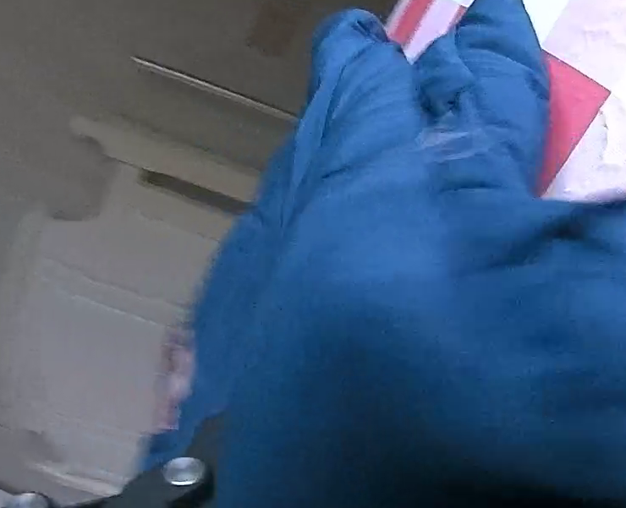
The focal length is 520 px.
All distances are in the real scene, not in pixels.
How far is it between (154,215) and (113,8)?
1.669 ft

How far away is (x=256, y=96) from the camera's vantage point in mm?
1090

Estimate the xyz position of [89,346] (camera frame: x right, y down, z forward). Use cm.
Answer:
(-68.2, 28.1, 146.4)

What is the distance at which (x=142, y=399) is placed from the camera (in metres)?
1.586

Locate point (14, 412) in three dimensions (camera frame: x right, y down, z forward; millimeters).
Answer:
(-1134, 600, 1675)

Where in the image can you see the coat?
(448, 329)

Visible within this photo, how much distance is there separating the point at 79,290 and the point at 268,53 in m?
0.831

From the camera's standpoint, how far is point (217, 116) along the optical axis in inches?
43.84

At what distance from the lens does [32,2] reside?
0.955m

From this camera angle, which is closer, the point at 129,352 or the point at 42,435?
the point at 129,352

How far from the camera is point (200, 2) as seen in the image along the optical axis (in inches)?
38.54

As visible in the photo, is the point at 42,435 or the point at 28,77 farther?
the point at 42,435

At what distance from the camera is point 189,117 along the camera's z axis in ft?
3.656

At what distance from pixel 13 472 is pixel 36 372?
0.813 meters

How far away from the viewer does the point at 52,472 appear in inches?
74.02

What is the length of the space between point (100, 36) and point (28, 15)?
0.199 m

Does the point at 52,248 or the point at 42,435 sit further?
the point at 42,435

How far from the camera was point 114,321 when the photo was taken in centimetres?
141.2
